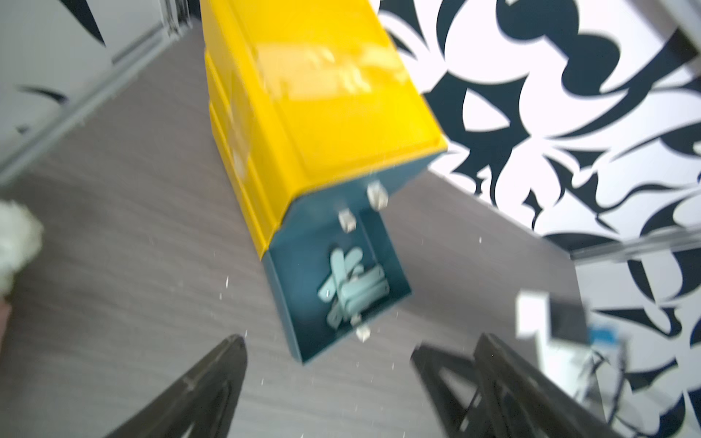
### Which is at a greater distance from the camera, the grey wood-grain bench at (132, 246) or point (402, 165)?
The grey wood-grain bench at (132, 246).

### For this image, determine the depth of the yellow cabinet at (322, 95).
About 8.4 in.

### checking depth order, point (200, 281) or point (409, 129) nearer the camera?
Point (409, 129).

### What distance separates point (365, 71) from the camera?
About 9.9 in.

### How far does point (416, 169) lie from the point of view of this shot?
About 10.9 in.

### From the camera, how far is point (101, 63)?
About 15.2 in.

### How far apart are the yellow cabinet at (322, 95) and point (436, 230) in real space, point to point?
About 16.1 in.

